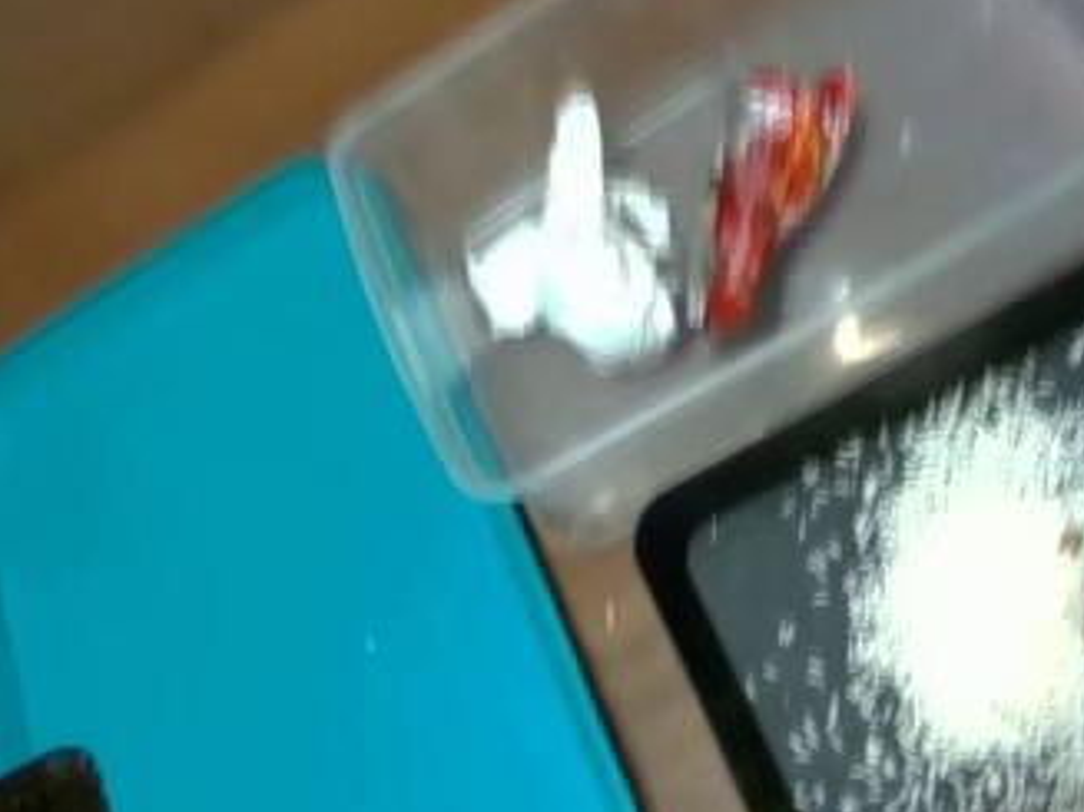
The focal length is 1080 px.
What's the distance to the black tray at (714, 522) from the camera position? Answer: 17.9 in
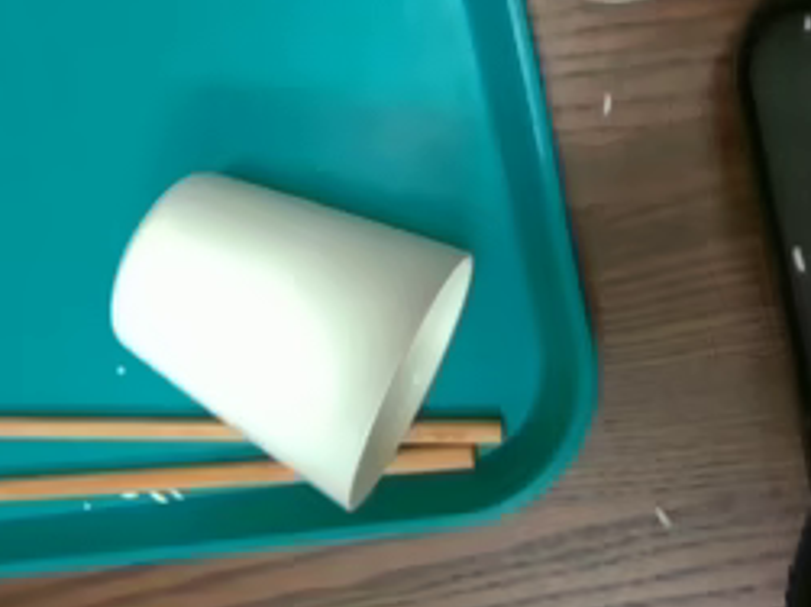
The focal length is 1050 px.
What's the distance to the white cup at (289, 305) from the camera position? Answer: 10.6 in
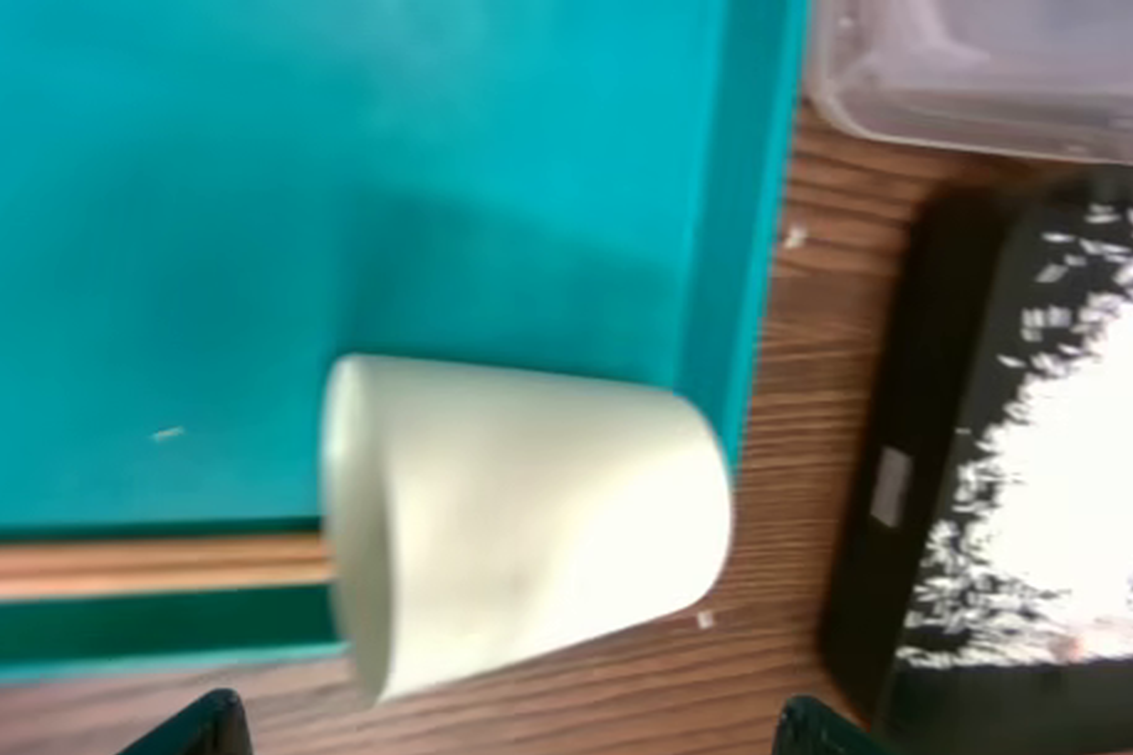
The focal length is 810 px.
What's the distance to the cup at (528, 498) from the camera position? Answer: 6.5 in
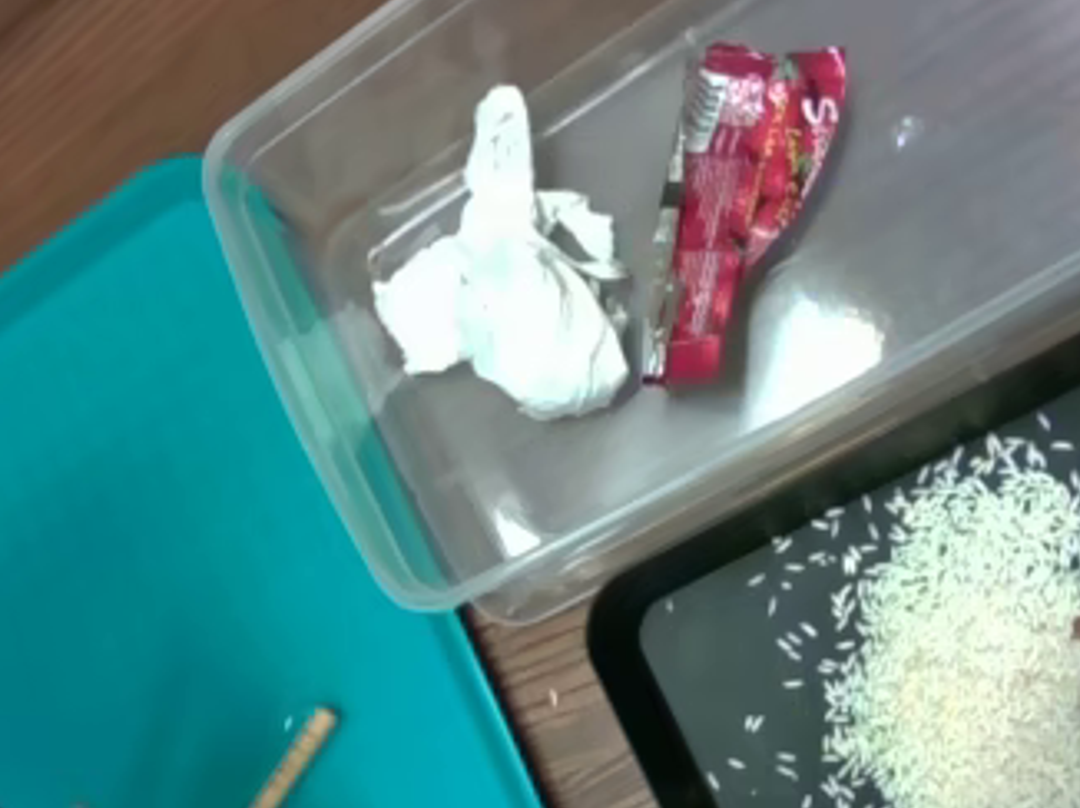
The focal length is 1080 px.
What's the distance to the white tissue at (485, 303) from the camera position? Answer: 15.5 in
